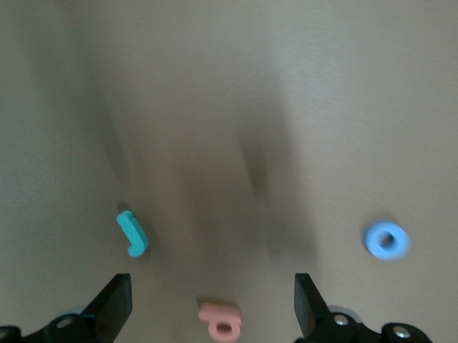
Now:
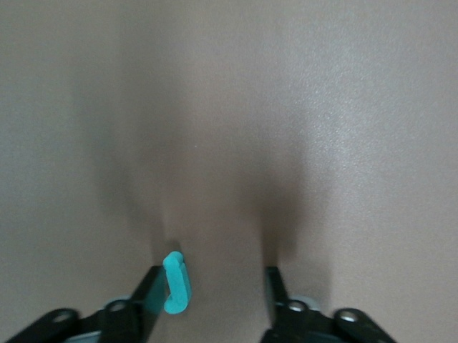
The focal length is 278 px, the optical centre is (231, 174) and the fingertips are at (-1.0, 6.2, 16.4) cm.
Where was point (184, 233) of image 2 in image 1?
[129, 194]
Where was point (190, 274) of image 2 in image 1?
[143, 224]
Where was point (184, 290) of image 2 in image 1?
[140, 237]
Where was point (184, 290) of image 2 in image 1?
[139, 237]
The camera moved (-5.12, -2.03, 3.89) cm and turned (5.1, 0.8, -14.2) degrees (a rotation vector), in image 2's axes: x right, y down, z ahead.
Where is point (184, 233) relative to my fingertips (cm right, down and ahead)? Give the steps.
Same point in image 1: (129, 194)
Lens distortion: small
With the camera's turn undone = (129, 194) rotated by (-5.1, -0.8, 14.2) degrees = (119, 192)
Parallax in x = 119 - 184 = -65 px
Pixels from centre = 119 - 231 = -112 px
Depth = (focal length · move right - pixels from centre · move ahead) / parallax = (278 · (-5.12) - (-112) · 3.89) / (-65) = (-1423.36 - (-435.68)) / (-65) = -987.68 / (-65) = 15.2 cm
Right of the camera = (x - centre x) · depth / focal length = (184 - 231) · 15.2 / 278 = -2.6 cm
Down from the camera = (y - centre y) · depth / focal length = (233 - 174) · 15.2 / 278 = 3.2 cm
From the fingertips = (right, down, depth) - fingertips = (-2.6, 3.2, 15.2) - (-1.0, 6.2, 16.4) = (-1.6, -3.0, -1.2) cm
Between the fingers? no
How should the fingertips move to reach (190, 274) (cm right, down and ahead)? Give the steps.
Same point in image 1: (143, 224)
Lens distortion: small
With the camera's turn undone = (143, 224) rotated by (-5.1, -0.8, 14.2) degrees = (124, 226)
Parallax in x = 124 - 190 = -66 px
Pixels from centre = 124 - 231 = -107 px
Depth = (focal length · move right - pixels from centre · move ahead) / parallax = (278 · (-5.12) - (-107) · 3.89) / (-66) = (-1423.36 - (-416.23)) / (-66) = -1007.13 / (-66) = 15.3 cm
Right of the camera = (x - centre x) · depth / focal length = (190 - 231) · 15.3 / 278 = -2.3 cm
Down from the camera = (y - centre y) · depth / focal length = (274 - 174) · 15.3 / 278 = 5.5 cm
From the fingertips = (right, down, depth) - fingertips = (-2.3, 5.5, 15.3) - (-1.0, 6.2, 16.4) = (-1.3, -0.7, -1.1) cm
Between the fingers? yes
